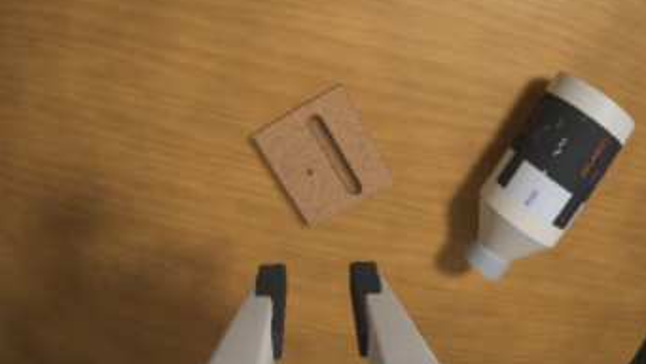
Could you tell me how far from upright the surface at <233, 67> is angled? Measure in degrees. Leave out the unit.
90
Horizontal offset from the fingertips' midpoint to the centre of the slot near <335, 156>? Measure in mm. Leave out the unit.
10
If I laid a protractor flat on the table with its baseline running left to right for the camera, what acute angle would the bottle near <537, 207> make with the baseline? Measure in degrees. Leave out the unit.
61
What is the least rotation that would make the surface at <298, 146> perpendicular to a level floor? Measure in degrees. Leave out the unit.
90
